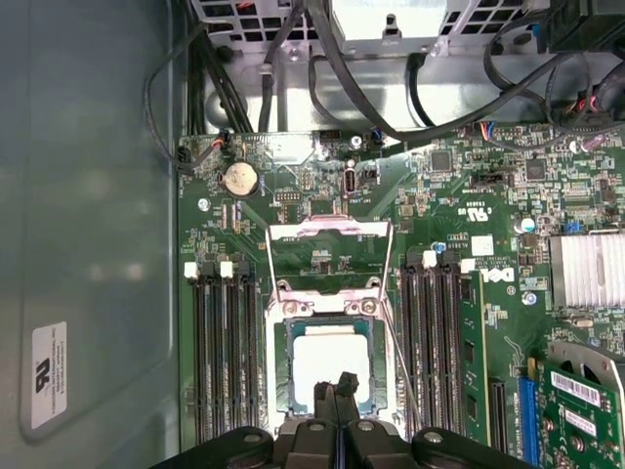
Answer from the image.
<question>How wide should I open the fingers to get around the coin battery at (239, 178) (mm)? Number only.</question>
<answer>22</answer>
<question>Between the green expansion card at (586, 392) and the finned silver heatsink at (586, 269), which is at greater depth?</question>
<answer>finned silver heatsink</answer>
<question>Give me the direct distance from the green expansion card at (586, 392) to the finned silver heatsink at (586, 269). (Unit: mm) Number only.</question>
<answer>81</answer>
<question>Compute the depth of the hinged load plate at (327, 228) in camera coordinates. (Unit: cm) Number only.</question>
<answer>23.4</answer>
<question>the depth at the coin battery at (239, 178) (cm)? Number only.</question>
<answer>23.5</answer>
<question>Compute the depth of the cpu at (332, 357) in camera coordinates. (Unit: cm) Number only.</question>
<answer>22.5</answer>
